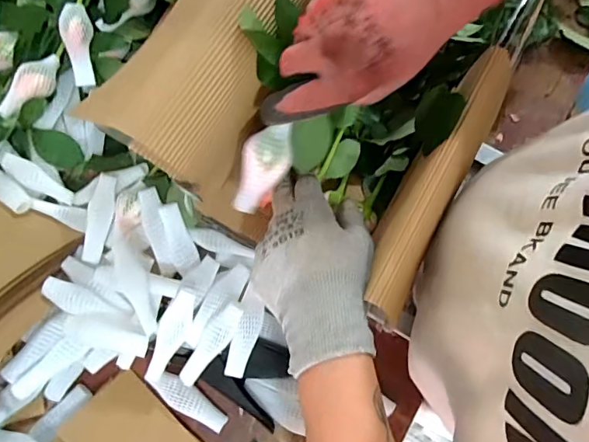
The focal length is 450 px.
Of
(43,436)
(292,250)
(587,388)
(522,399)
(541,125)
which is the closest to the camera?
(587,388)

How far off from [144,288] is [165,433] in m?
0.140

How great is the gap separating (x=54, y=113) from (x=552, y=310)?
51.1 cm

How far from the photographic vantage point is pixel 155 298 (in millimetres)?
415

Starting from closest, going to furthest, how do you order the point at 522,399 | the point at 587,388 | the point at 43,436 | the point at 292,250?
the point at 587,388 → the point at 522,399 → the point at 292,250 → the point at 43,436

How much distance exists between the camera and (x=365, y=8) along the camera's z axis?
25.8 centimetres

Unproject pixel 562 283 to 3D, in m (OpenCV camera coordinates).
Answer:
(0.110, 0.025, 0.184)

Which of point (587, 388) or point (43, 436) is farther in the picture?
point (43, 436)

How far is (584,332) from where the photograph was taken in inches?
6.33

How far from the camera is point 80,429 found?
0.409 metres

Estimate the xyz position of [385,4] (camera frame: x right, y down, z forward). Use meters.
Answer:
(0.054, -0.127, 0.261)

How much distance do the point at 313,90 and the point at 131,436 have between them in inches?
14.04

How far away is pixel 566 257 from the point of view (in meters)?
0.193

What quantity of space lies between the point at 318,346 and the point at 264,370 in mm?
166

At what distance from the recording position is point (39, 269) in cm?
42.4

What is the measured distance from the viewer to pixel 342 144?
0.411 meters

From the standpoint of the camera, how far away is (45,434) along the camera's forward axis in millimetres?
415

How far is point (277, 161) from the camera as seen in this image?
0.329 m

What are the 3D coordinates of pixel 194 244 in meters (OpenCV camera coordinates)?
(-0.101, 0.024, 0.449)

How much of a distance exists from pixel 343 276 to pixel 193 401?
227 millimetres

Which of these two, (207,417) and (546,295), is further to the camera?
(207,417)

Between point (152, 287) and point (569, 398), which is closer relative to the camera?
point (569, 398)

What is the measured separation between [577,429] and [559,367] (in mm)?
21
